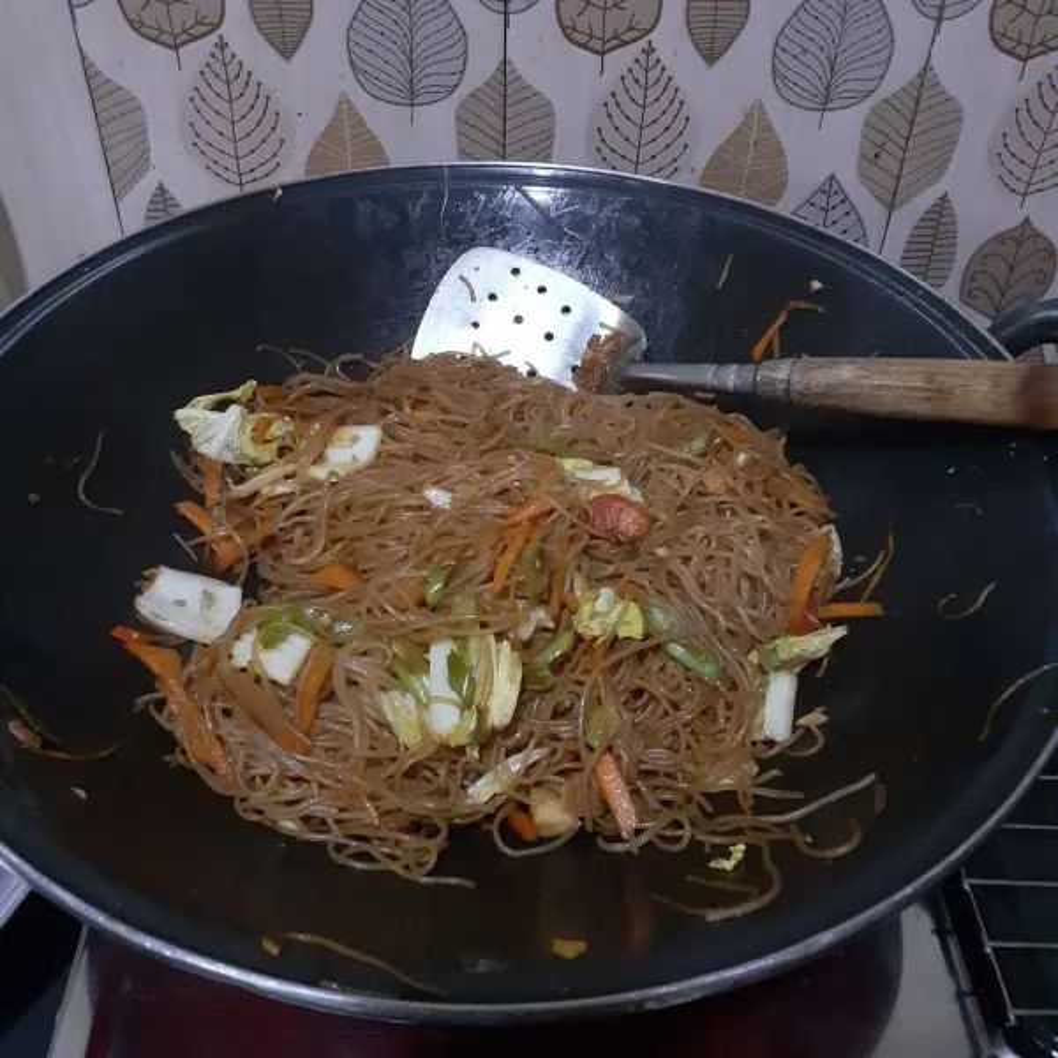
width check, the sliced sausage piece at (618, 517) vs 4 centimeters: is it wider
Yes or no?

no

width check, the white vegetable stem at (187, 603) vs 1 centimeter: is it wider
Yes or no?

yes

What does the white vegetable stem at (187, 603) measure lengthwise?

I make the white vegetable stem at (187, 603) about 3.8 centimeters.

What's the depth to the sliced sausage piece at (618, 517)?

About 58.2 centimeters from the camera.

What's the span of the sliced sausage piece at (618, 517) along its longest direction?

I'd say 2.4 centimeters.

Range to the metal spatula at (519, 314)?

Estimated at 64.2 centimeters.

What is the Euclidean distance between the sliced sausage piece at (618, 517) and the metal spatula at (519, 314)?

Approximately 11.2 centimeters.

